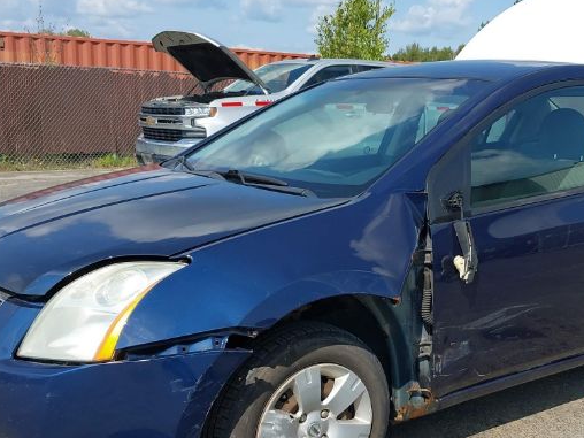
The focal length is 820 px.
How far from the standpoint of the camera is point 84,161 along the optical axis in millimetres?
15303

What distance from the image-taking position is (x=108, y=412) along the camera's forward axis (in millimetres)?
2536

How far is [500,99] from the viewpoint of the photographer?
3.50 meters

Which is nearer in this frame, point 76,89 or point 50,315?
point 50,315

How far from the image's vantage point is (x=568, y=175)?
363 centimetres

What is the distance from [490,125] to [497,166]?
0.56 ft

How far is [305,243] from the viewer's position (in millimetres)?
2860

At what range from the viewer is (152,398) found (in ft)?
8.39

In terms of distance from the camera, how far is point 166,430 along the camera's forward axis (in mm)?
2591

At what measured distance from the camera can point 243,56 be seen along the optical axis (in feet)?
68.0

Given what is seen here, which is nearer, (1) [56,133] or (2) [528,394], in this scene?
(2) [528,394]

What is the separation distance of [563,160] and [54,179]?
415 inches

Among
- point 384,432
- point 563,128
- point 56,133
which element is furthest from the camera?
point 56,133

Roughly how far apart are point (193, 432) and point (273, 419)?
289 mm

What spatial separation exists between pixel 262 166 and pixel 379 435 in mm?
1357

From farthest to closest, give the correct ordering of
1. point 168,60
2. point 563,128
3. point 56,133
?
point 168,60 > point 56,133 > point 563,128

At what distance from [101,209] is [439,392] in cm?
149

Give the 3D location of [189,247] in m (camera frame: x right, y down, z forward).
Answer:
(-0.34, 0.10, 2.73)

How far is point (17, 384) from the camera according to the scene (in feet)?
8.29

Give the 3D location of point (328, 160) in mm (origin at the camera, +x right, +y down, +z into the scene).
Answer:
(159, -255, 3592)

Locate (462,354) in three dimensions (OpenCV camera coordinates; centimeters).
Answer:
(68, 54, 323)

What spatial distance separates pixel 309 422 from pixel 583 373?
2.31 metres

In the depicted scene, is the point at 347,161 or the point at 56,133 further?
the point at 56,133
